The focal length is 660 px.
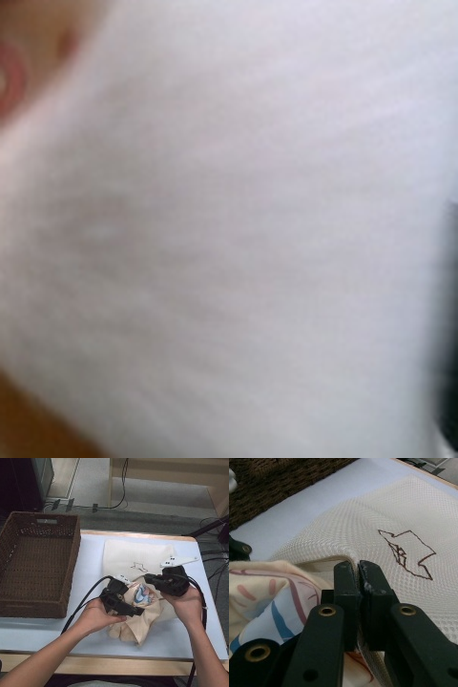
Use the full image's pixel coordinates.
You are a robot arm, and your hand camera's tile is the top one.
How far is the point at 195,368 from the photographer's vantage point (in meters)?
0.081

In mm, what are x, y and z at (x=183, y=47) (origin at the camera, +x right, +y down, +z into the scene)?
(-6, -22, 81)

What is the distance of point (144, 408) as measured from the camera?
0.081 metres

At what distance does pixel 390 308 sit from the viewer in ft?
0.274

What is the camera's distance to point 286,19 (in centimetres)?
8.2

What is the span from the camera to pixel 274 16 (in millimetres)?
82

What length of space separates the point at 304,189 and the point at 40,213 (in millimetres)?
32

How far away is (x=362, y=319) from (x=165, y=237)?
0.025 metres

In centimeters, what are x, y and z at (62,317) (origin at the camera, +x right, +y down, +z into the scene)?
(-2.1, 1.1, 8.1)

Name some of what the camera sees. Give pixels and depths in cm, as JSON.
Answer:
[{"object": "garment", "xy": [207, 235], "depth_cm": 8.1}]

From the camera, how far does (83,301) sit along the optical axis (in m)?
0.081

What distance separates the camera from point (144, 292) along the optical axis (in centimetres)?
8.1

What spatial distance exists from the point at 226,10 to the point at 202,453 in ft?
0.176

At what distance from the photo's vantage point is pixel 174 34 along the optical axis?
3.19 inches
